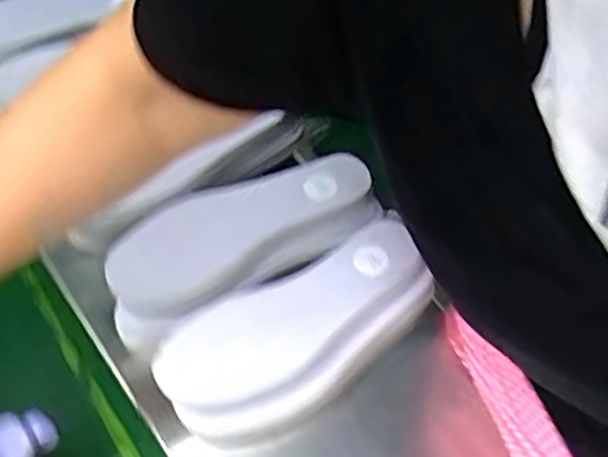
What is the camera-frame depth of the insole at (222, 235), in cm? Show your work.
Edge pixels: (113, 296), (358, 160)
True size parallel to the image plane ≈ 21.8 cm
Apparent size = √((358 − 113)² + (296 − 160)²) = 280 px
Focal length ≈ 710 px
Distance from the camera = focal length × true size ÷ apparent size = 710 × 21.8 ÷ 280 = 55.3 cm
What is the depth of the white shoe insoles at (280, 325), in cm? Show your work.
Edge pixels: (174, 407), (427, 267)
True size parallel to the image plane ≈ 21.6 cm
Apparent size = √((427 − 174)² + (407 − 267)²) = 289 px
Distance from the camera = focal length × true size ÷ apparent size = 710 × 21.6 ÷ 289 = 53.1 cm
